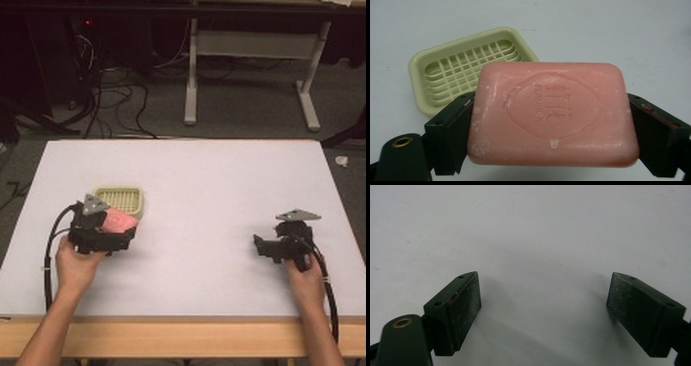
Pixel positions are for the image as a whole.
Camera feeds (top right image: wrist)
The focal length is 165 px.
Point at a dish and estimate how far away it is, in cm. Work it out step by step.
Location: (451, 65)
Edges: (413, 91), (519, 34)
Span in the image = √((519 − 413)² + (91 − 34)²) = 120 px
Real span ≈ 12.3 cm
Depth = focal length × real span ÷ span in the image = 165 × 12.3 ÷ 120 = 16.9 cm
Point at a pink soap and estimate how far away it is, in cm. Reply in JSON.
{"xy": [552, 116], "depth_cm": 7.2}
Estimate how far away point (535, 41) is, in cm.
23.4
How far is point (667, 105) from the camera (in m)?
0.188
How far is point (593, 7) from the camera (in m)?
0.285
